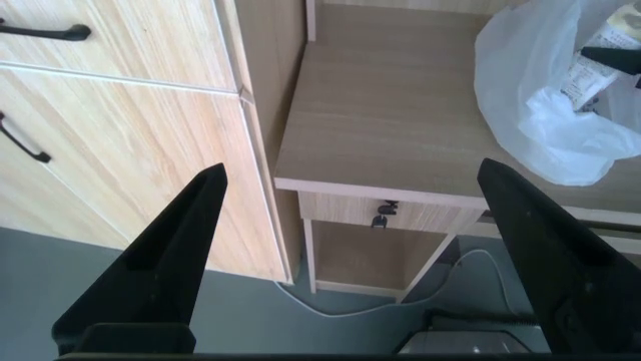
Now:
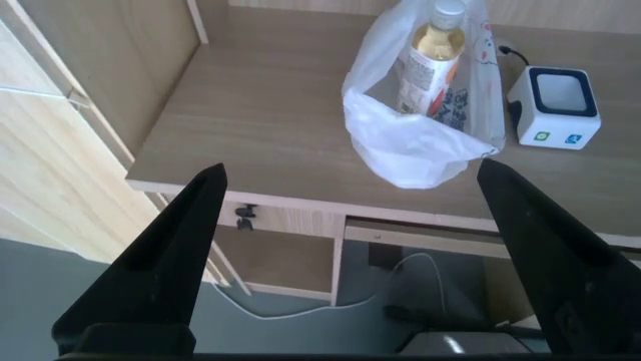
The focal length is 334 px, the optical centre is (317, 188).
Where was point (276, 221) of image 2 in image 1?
[405, 218]
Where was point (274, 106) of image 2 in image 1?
[401, 104]
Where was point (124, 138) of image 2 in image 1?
[263, 136]
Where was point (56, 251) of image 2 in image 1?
[112, 251]
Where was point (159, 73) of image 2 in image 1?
[285, 71]
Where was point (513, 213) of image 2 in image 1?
on the gripper
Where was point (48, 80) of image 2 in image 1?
[230, 78]
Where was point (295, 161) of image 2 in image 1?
[440, 159]
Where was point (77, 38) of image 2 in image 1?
[253, 35]
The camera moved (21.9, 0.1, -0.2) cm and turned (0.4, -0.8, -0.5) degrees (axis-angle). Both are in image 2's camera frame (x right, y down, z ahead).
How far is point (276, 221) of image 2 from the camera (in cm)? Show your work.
Same point in image 1: (405, 218)
Lens distortion: small
With the camera's turn undone = (405, 218) rotated by (-0.4, 0.8, 0.5) degrees = (410, 221)
Shift in x = 410 − 276 = 134 px
Pixels from centre = 410 − 317 = 93 px
Depth = (focal length × move right − pixels from centre × move ahead) / shift = (334 × 21.9 − 93 × (-0.2)) / 134 = (7314.6 − (-18.6)) / 134 = 7333.2 / 134 = 54.7 cm
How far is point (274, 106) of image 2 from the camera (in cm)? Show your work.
Same point in image 1: (401, 104)
Lens distortion: small
With the camera's turn undone = (401, 104) rotated by (-0.4, 0.8, 0.5) degrees = (407, 107)
Shift in x = 407 − 274 = 133 px
Pixels from centre = 407 − 317 = 90 px
Depth = (focal length × move right − pixels from centre × move ahead) / shift = (334 × 21.9 − 90 × (-0.2)) / 133 = (7314.6 − (-18)) / 133 = 7332.6 / 133 = 55.1 cm
